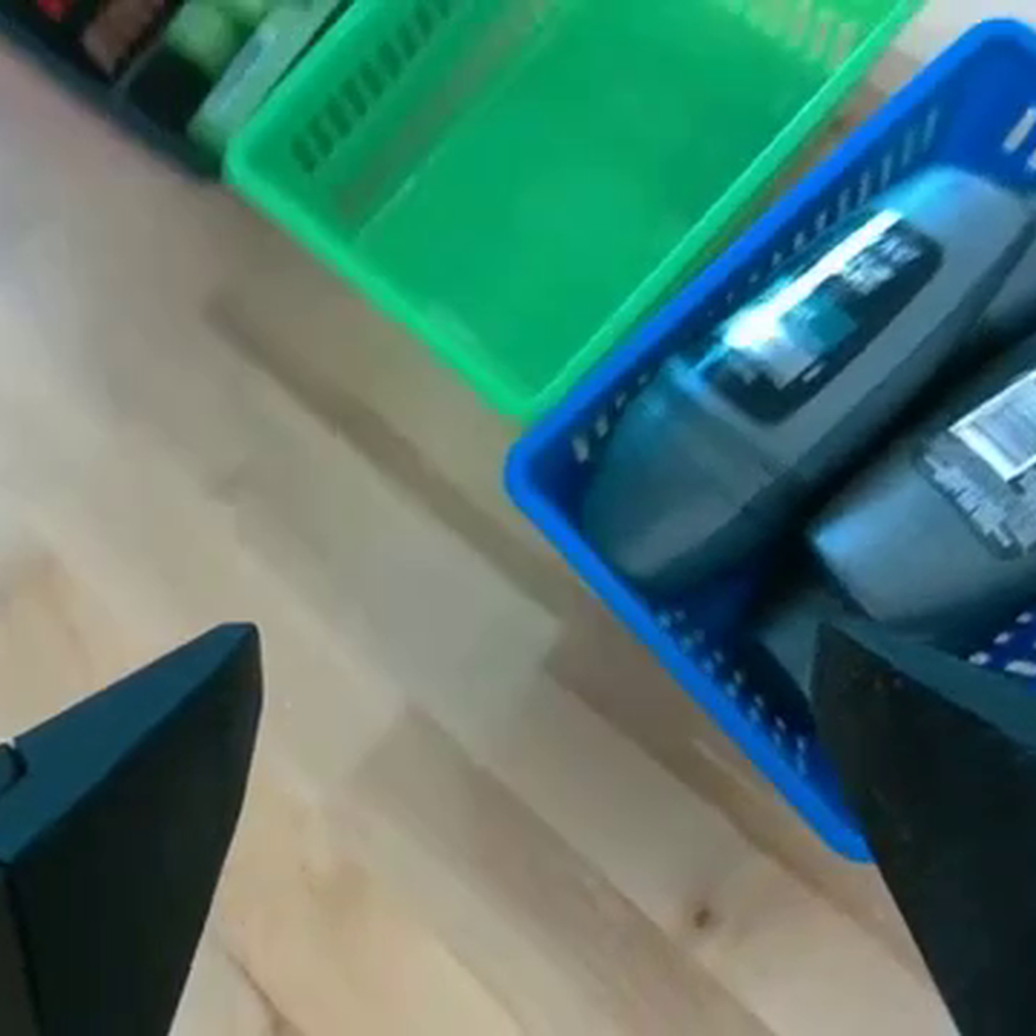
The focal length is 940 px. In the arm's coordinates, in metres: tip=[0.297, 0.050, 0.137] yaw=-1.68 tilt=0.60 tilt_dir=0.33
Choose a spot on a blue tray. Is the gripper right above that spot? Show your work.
Blue tray: at (703, 686)
Spot straight below the gripper: (666, 686)
Error right in the image ≈ 0.012 m
Error up in the image ≈ 0.000 m
Image right, in the arm's axes = (cos(yaw), sin(yaw)) = (cos(-1.68), sin(-1.68)) = (-0.109, -0.994)
Image up, in the arm's axes = (-sin(yaw), cos(yaw)) = (0.994, -0.109)
Move = error right · image right + error up · image up = 0.012 · (-0.109, -0.994) + 0.000 · (0.994, -0.109) = (-0.001, -0.012) m
Target = tip + move = (0.297, 0.050) + (-0.001, -0.012) = (0.296, 0.038) m
Length of the move = √((-0.001)² + (-0.012)²) = 0.012 m
Lined up (within 0.02 m)? 0.012 < 0.02, so yes
